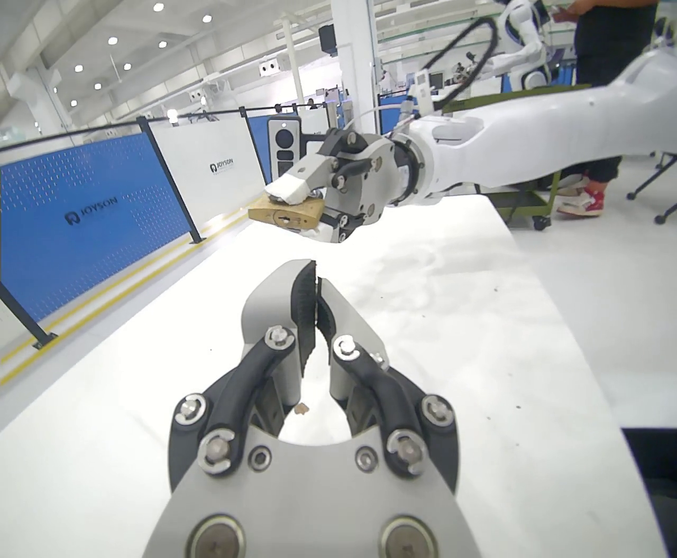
I'd like the distance from the camera to the keyhole seen at (284, 218). -> around 161 mm
Would you say the table seen at (449, 317) or the blue barrier panels seen at (95, 211) is farther from the camera? -> the blue barrier panels
Quick one: depth of pixel (556, 219)? -> around 1633 mm
Okay, how far behind pixel (402, 173) does pixel (468, 209) sit? -> around 282 mm
Which has the larger depth value, pixel (534, 418) or pixel (372, 342)? -> pixel (534, 418)
Distance of the table seen at (449, 317) relative to the keyhole seen at (284, 218)? -> around 224 mm
Compare the depth of pixel (113, 183) and pixel (398, 188); which is closer to the camera? -> pixel (398, 188)
